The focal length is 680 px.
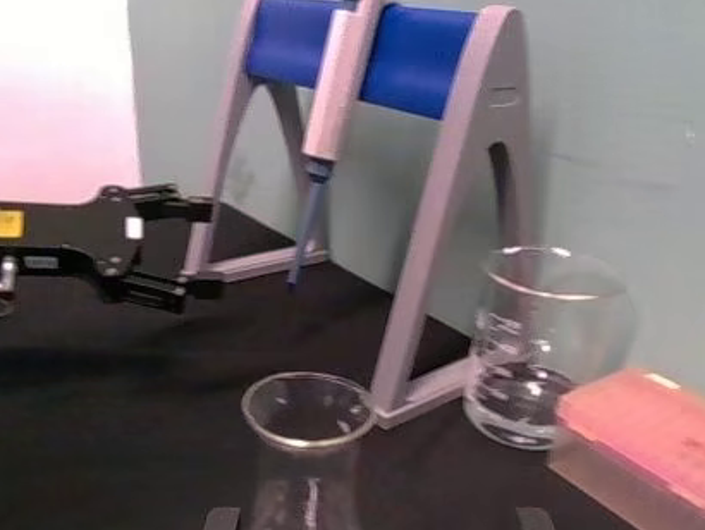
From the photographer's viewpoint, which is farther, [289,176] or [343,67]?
[289,176]

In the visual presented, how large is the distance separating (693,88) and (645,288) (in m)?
0.132

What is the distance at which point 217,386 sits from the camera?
499 mm

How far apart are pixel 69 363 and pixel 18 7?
0.688m

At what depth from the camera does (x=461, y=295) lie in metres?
0.609

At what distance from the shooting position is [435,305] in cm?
63.6

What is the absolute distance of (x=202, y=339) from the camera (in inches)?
22.20

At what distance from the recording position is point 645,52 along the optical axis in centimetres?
44.1

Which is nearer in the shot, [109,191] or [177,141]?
[109,191]

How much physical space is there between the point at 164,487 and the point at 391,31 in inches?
13.27

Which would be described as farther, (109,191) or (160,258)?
(160,258)

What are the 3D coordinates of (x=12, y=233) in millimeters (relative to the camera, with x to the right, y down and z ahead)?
(-205, -19, 408)

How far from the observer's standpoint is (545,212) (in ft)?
1.716

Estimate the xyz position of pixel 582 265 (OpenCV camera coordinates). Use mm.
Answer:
(161, 1, 477)

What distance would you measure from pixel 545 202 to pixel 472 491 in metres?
0.230

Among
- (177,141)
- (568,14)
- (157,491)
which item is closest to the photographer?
(157,491)

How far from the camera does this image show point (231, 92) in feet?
2.035

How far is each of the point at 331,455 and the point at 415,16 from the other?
0.346 m

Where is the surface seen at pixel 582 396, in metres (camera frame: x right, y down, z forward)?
(0.145, 0.084, 0.424)

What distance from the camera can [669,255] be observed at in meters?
0.450

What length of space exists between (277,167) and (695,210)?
1.648 feet

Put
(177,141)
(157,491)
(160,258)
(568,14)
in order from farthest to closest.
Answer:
1. (177,141)
2. (160,258)
3. (568,14)
4. (157,491)

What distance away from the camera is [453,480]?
1.367 feet
